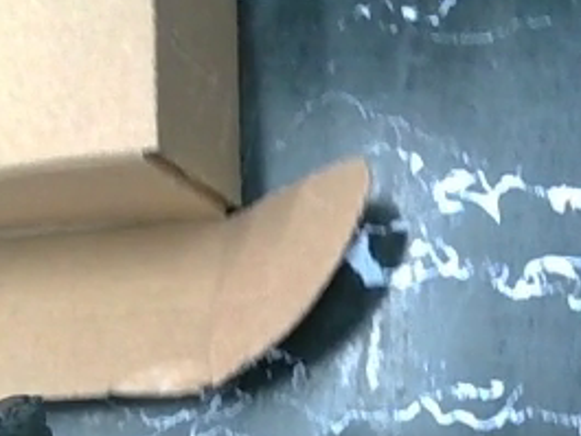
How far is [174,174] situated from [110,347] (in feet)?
0.171

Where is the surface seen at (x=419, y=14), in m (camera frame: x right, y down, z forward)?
(0.038, -0.058, 0.278)

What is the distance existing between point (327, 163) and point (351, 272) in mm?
33

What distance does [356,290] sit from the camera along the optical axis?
264mm

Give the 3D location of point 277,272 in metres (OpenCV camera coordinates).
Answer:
(-0.003, 0.014, 0.245)

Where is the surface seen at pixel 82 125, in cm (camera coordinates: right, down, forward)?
(-4.8, -2.1, 22.7)

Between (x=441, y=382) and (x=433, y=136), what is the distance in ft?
0.226

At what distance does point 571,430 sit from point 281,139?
0.380ft

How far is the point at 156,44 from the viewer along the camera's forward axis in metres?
0.228

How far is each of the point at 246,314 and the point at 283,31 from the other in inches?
3.61

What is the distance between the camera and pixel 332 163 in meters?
0.253

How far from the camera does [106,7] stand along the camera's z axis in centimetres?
23.2

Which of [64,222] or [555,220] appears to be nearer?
[555,220]

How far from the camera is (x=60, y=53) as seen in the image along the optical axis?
23.2 centimetres

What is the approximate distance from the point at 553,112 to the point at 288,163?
76mm

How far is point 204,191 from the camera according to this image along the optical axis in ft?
0.838

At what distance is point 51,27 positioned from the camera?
23.4cm

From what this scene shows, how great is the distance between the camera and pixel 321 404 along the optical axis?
26.0 centimetres

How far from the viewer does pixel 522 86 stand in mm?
265
